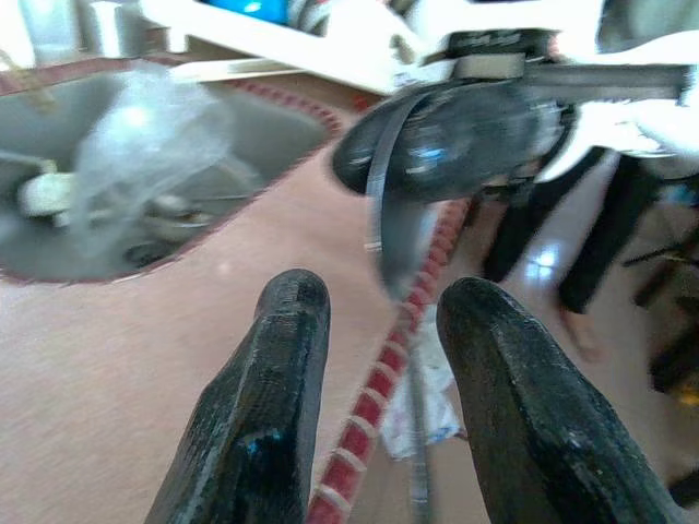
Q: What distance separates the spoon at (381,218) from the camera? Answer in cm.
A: 10.2 cm
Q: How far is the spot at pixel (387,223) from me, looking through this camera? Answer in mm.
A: 105 mm
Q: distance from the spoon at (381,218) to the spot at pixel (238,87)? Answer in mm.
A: 564 mm
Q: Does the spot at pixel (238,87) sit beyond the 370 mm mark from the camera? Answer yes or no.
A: yes
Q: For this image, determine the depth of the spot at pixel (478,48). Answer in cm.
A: 15.5 cm
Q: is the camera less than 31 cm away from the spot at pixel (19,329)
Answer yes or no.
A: yes
